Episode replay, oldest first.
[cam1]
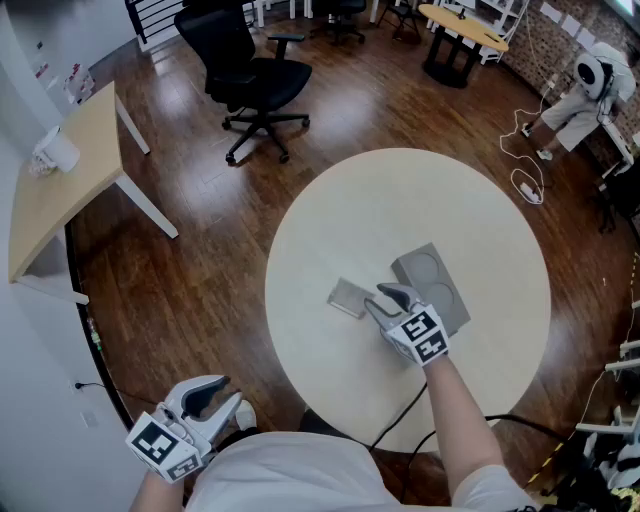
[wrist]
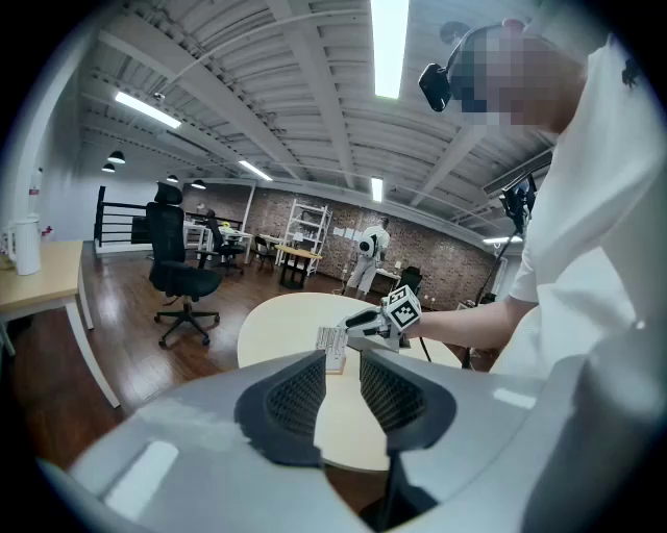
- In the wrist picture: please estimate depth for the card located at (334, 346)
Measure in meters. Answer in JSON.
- {"estimate_m": 0.42}
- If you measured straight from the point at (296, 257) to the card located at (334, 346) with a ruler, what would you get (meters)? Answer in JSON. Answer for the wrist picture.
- {"estimate_m": 3.01}
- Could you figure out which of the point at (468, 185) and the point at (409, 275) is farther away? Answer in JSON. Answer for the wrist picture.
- {"estimate": "point at (409, 275)"}
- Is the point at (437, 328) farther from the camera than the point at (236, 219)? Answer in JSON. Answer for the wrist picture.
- {"estimate": false}
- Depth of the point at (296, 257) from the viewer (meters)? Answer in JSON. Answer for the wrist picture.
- {"estimate_m": 3.27}
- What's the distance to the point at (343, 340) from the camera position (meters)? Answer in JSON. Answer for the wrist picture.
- {"estimate_m": 0.42}
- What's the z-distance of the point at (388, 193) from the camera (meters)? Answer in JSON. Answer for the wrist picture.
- {"estimate_m": 3.80}
